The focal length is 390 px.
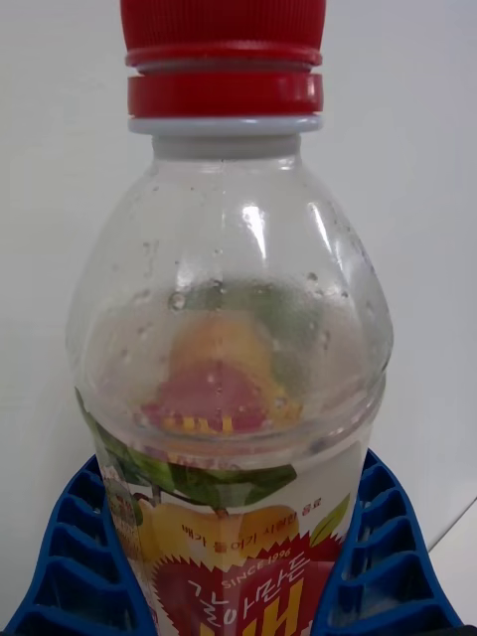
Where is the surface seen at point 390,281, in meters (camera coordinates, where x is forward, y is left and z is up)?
(0.316, -0.124, 0.031)

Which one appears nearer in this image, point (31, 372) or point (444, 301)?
point (31, 372)

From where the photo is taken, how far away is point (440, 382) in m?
0.42

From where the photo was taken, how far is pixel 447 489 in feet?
1.73

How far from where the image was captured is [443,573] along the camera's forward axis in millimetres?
506

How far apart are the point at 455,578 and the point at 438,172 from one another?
50.4 cm

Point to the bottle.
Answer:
(228,328)

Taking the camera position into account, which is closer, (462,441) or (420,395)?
(420,395)

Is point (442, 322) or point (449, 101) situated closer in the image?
point (449, 101)

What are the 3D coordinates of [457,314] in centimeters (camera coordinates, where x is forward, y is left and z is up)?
(41.0, -23.3, 0.6)

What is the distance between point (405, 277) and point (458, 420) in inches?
10.10

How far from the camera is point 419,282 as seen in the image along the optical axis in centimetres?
34.6

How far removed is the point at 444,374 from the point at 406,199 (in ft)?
0.70

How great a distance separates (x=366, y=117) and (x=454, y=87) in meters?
0.12

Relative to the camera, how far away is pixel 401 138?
28.7 centimetres

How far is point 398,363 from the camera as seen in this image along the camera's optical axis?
0.35 metres

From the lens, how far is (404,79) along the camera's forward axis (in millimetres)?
275

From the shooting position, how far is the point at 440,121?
0.31 meters
